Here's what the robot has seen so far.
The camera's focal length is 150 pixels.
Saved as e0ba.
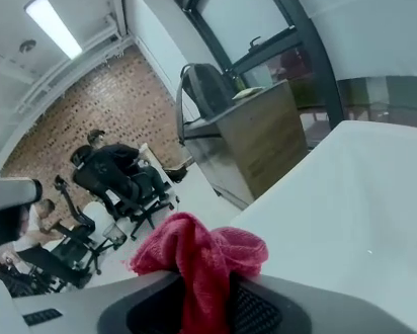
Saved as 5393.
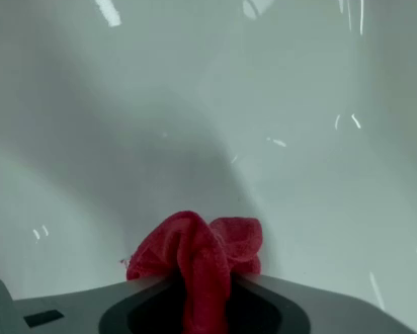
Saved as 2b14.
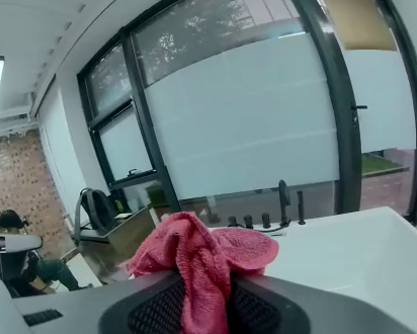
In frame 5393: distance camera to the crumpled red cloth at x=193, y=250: 0.08 m
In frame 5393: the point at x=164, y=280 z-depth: 0.07 m
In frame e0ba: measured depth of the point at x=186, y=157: 2.46 m
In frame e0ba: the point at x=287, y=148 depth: 0.70 m
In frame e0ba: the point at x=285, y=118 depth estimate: 0.66 m
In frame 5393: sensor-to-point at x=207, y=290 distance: 0.07 m
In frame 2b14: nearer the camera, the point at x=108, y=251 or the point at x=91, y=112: the point at x=108, y=251
